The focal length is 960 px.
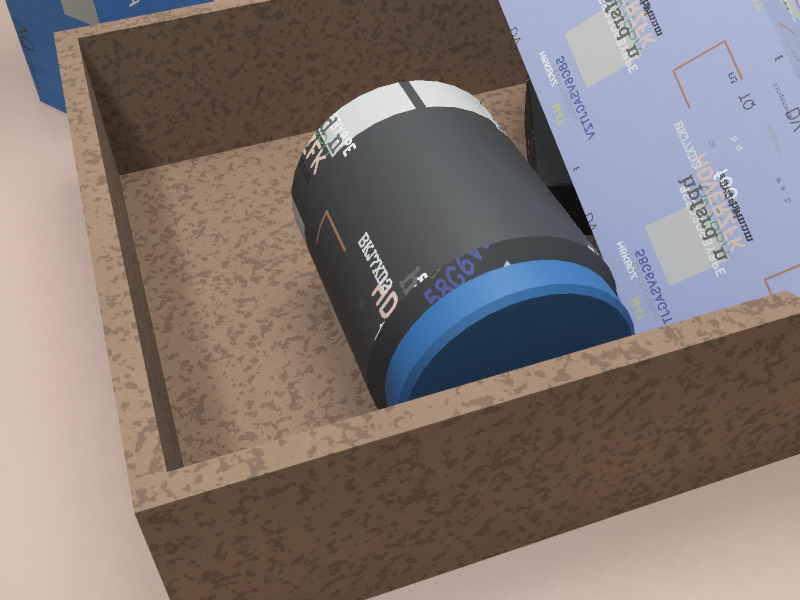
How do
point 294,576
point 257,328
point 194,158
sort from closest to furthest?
point 294,576 < point 257,328 < point 194,158

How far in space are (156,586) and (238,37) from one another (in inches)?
9.69

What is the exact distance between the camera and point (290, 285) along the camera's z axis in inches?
15.65

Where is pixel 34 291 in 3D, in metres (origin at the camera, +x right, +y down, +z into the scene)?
(-0.154, -0.004, 0.406)

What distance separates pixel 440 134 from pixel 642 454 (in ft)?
0.40

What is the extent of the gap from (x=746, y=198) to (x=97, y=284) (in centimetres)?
19.7

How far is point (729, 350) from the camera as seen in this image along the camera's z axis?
27.3 centimetres

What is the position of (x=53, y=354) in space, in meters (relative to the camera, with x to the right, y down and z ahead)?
(-0.136, 0.021, 0.379)

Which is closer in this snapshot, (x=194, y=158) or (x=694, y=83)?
(x=694, y=83)

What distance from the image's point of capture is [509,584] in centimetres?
29.8

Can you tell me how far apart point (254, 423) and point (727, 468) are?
0.16 metres

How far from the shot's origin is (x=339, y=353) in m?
0.37

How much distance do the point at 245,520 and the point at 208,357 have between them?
0.424 feet

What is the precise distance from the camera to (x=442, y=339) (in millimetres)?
270

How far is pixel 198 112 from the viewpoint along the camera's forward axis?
0.45 metres

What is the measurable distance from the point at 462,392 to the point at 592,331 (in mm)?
54

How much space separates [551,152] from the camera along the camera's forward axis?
0.41m

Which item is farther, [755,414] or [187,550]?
[755,414]

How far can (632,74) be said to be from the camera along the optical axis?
30.4cm

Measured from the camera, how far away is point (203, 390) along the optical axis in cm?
35.8

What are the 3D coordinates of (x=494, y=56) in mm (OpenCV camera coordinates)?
(48, -123, 486)

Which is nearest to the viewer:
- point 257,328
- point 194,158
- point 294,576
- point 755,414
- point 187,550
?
point 187,550

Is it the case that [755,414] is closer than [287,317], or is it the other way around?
[755,414]
